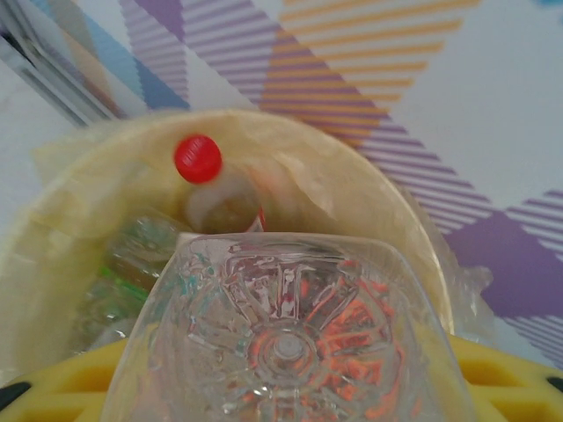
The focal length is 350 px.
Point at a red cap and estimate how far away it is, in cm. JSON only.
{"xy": [198, 160], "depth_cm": 21.7}
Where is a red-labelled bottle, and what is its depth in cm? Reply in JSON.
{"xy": [222, 204], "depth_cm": 28.6}
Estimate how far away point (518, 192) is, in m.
0.186
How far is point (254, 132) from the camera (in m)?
0.242
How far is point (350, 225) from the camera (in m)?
0.278
